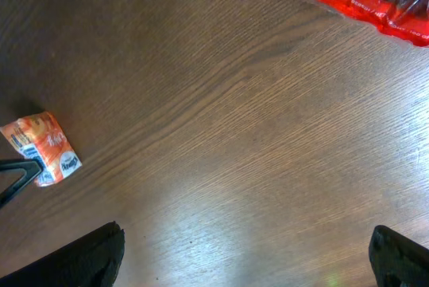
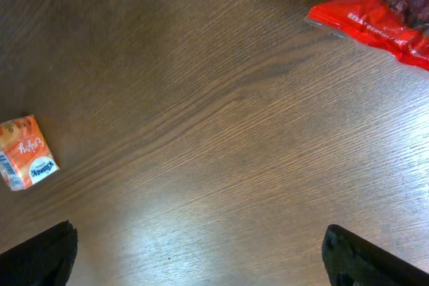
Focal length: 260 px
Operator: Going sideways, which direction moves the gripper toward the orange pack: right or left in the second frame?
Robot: left
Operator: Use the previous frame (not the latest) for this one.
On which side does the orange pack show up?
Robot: left
